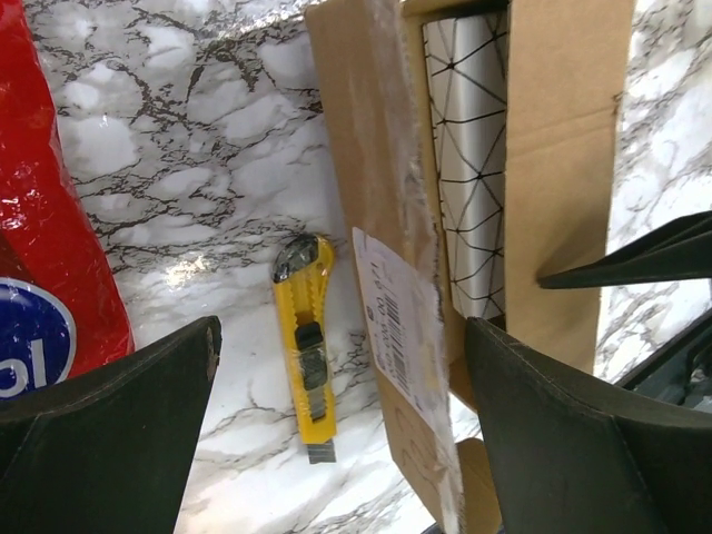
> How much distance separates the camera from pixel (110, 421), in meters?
roughly 0.085 m
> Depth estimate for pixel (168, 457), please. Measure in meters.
roughly 0.110 m
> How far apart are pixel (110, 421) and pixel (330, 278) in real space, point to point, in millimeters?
roughly 158 mm
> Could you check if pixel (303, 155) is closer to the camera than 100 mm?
no
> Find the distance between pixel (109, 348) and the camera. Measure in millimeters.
roughly 169 mm
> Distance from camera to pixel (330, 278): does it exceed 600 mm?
no
